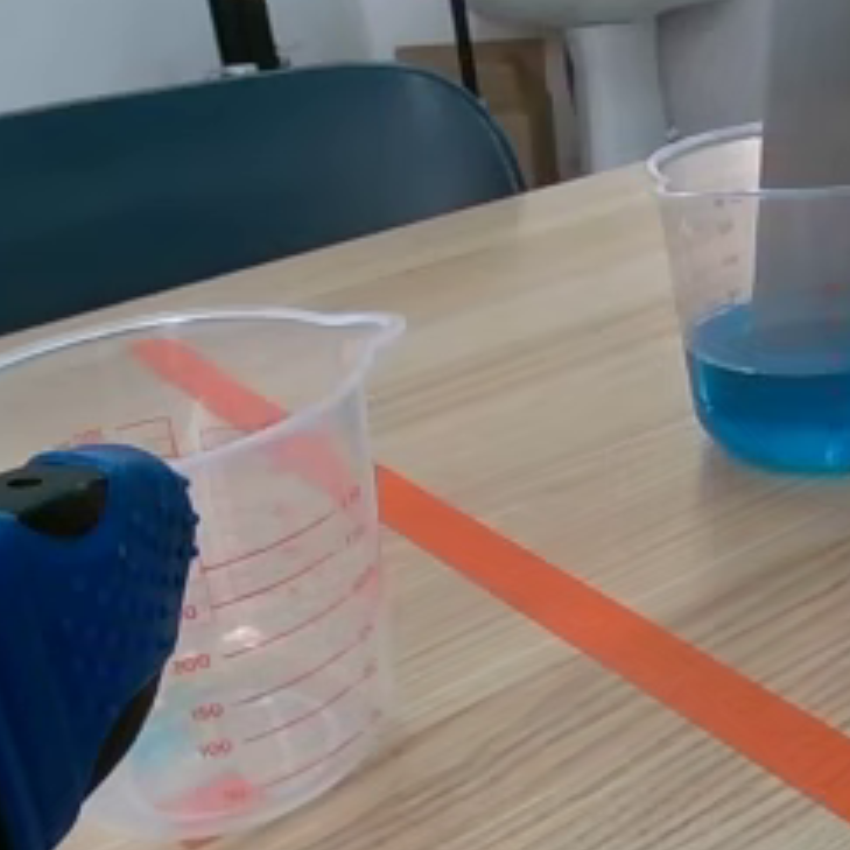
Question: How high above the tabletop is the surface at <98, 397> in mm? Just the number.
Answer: 74

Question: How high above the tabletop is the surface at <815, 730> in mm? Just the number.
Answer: 0

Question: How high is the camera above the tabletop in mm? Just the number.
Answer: 174

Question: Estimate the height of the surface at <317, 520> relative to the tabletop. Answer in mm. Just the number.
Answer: 66

